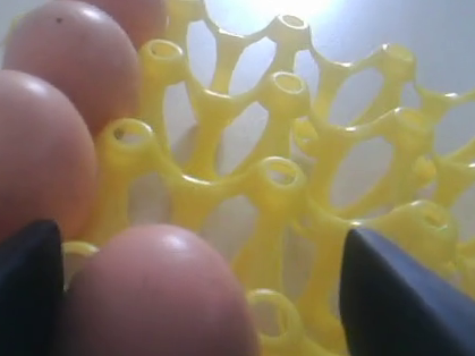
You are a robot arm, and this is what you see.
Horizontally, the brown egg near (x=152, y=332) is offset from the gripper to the left.
